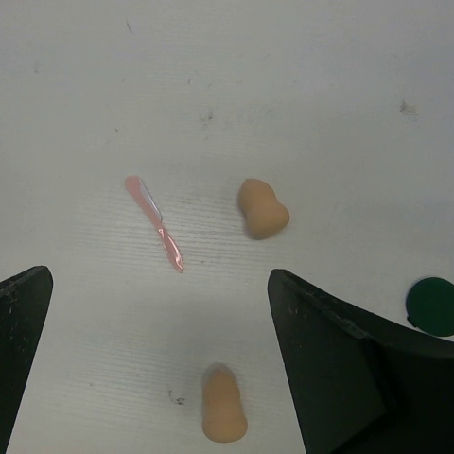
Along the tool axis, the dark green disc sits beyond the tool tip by 0.074 m.
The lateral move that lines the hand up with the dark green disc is 0.243 m to the right.
